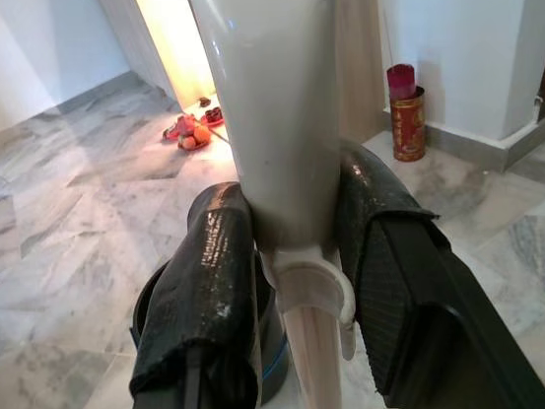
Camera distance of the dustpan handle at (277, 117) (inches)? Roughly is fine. 3
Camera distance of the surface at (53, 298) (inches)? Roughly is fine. 50
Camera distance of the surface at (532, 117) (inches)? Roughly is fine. 47
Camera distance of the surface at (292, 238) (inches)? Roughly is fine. 3
